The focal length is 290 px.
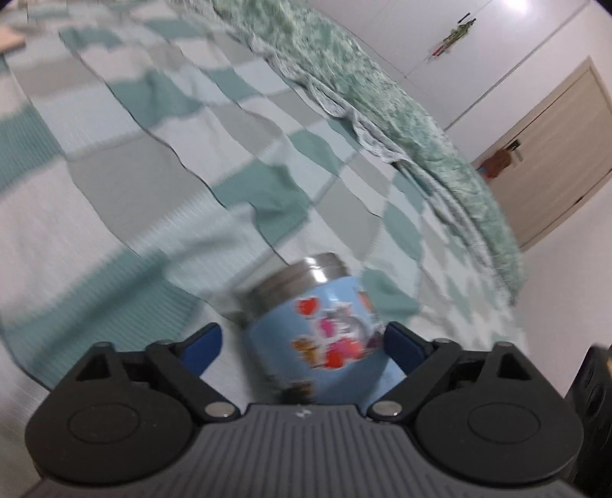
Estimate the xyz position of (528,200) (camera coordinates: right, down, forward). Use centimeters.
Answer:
(167.7, -41.1, 163.2)

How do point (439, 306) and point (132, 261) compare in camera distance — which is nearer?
point (132, 261)

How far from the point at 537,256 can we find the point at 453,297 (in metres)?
1.974

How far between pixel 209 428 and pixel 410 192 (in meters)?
0.668

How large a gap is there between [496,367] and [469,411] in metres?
0.029

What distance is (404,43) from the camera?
1.351 m

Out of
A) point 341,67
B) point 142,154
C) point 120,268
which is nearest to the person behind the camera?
point 120,268

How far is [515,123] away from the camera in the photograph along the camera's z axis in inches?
54.50

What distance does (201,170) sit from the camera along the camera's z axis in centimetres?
24.9

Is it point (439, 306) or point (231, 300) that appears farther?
point (439, 306)

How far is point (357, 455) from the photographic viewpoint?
46 millimetres

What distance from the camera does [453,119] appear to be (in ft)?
5.043

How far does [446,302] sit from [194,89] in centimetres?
51.7

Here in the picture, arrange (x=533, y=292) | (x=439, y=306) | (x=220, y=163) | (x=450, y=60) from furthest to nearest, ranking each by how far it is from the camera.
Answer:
(x=533, y=292) → (x=450, y=60) → (x=439, y=306) → (x=220, y=163)

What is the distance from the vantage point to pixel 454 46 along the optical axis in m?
1.253

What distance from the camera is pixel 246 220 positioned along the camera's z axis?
243 mm

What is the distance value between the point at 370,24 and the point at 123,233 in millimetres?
1944

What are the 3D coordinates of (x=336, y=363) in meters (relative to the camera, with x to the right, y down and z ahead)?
(0.017, 0.055, 0.140)

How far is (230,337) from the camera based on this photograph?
0.573ft

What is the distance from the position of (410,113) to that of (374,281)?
65.6 centimetres

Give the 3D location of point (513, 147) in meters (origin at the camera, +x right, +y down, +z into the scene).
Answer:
(1.442, -0.747, 1.477)

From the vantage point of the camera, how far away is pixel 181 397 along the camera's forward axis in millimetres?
65
